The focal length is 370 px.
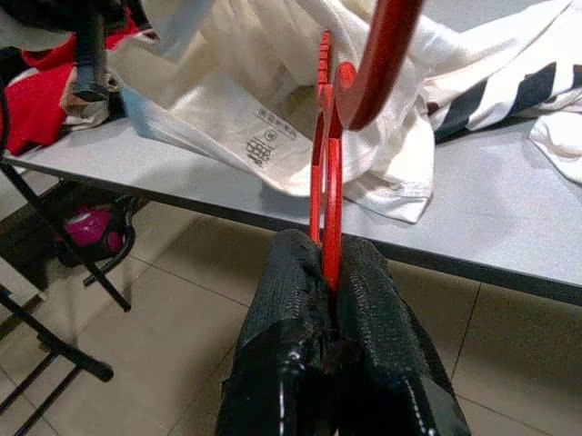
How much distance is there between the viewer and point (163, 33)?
8.32 inches

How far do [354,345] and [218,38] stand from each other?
25.2cm

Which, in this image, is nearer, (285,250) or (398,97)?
(285,250)

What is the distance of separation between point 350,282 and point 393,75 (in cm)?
3.8

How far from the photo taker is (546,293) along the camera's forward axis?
205mm

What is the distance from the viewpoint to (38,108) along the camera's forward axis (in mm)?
650

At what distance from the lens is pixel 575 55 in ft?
0.97

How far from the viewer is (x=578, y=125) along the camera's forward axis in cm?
26.2

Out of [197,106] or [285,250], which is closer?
[285,250]

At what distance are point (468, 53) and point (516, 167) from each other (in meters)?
0.13

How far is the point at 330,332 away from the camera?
62mm

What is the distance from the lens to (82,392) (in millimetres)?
1097

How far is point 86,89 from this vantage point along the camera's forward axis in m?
0.20

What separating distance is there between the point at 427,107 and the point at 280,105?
12.3 cm

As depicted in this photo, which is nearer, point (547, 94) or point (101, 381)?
point (547, 94)

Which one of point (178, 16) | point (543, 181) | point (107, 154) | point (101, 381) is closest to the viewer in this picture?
point (178, 16)

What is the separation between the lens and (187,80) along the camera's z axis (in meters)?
0.26

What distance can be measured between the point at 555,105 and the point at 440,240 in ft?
0.52

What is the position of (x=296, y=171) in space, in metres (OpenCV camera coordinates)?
(0.004, -0.032, 0.272)

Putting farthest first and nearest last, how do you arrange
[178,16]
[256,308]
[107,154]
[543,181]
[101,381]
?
1. [101,381]
2. [107,154]
3. [543,181]
4. [178,16]
5. [256,308]

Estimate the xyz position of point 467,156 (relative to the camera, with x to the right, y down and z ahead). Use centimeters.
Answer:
(14.1, -4.6, 29.0)

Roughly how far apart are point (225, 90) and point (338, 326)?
23.4cm

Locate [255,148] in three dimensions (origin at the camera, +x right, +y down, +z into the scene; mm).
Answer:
(-26, -47, 263)
